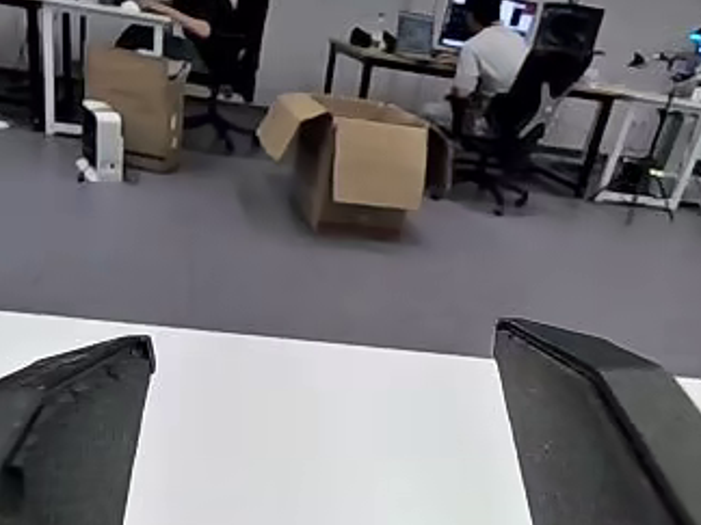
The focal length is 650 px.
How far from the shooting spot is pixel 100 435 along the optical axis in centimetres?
7.9

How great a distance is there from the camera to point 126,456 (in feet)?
0.293

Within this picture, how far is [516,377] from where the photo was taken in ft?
0.323

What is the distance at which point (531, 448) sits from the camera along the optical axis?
0.298ft
